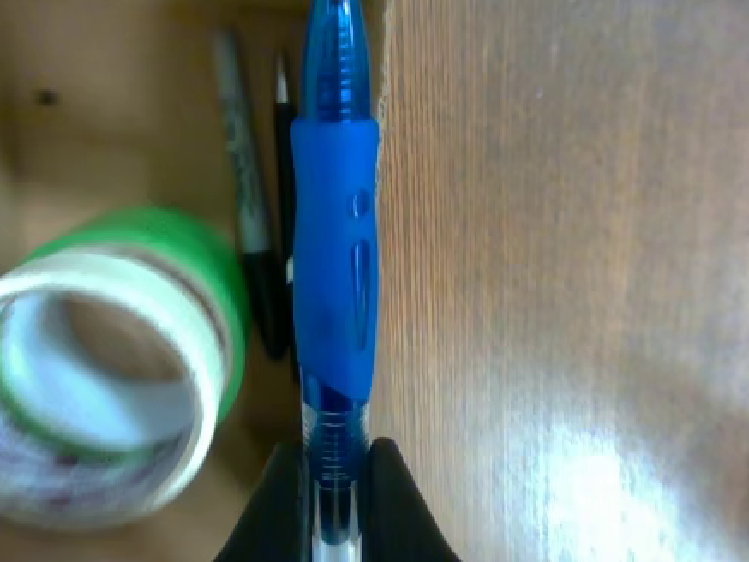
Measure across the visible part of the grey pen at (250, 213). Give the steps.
Physical span: about 13.4 cm
Endpoints: (216, 36), (279, 357)
Span in pixels = sqrt((279 - 216)^2 + (357 - 36)^2) = 327 px
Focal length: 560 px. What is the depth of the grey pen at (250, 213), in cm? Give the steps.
Depth = focal length * physical span / span in pixels = 560 * 13.4 / 327 = 22.9 cm
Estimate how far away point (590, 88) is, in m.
0.234
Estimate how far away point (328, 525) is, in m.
0.090
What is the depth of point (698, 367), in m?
0.281
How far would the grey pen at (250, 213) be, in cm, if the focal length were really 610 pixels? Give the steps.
Depth = focal length * physical span / span in pixels = 610 * 13.4 / 327 = 25.0 cm
